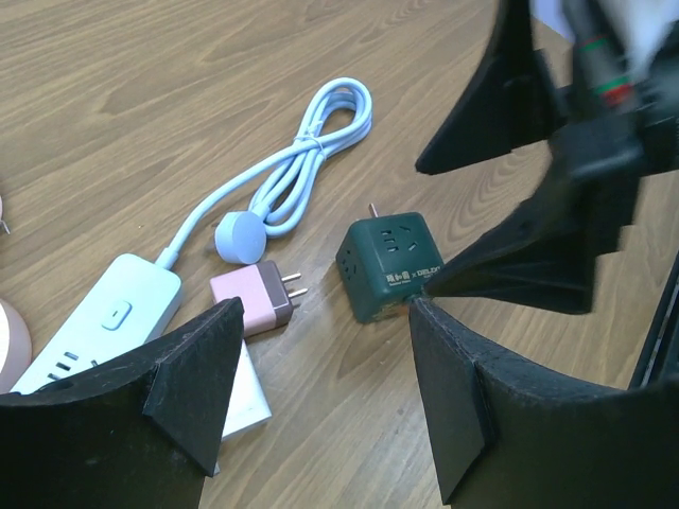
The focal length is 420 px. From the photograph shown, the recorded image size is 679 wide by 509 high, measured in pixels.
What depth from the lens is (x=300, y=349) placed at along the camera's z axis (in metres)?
0.284

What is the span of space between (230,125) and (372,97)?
15.0cm

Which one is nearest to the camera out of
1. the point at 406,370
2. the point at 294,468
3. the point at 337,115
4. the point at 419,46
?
the point at 294,468

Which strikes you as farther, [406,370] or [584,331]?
[584,331]

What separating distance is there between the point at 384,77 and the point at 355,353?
30.0 centimetres

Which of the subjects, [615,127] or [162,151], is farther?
[162,151]

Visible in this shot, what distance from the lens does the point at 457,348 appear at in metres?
0.095

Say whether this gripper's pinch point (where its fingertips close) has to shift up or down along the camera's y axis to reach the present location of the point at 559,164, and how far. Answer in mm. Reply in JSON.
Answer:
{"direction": "up", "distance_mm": 48}

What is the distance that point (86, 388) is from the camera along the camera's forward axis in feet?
0.233

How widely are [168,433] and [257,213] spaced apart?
22.0cm

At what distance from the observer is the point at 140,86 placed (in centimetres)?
35.5

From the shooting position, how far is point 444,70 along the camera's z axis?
1.542 feet

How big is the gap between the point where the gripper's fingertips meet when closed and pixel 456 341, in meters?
0.060

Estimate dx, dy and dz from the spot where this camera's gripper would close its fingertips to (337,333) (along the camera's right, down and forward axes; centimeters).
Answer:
(0.3, 3.6, 14.6)

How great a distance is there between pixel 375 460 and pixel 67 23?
0.443 m

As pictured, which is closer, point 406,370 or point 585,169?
point 585,169

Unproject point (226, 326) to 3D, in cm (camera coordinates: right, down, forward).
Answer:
(-3.6, 2.0, 12.9)

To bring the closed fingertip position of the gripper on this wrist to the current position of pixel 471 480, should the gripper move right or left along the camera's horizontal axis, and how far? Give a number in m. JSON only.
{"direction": "right", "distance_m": 0.032}

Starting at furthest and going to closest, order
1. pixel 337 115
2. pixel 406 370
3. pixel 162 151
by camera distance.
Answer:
pixel 337 115 > pixel 162 151 > pixel 406 370

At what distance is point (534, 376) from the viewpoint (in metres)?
0.078

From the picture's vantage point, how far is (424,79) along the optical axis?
17.90 inches

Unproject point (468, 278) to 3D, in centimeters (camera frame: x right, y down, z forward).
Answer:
(6.3, 0.9, 20.8)

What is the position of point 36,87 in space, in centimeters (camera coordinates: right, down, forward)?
(-24.5, -13.9, 32.9)

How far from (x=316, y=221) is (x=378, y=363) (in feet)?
0.398

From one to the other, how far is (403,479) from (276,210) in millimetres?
199

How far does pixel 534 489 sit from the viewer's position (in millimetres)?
63

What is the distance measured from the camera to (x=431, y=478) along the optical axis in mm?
265
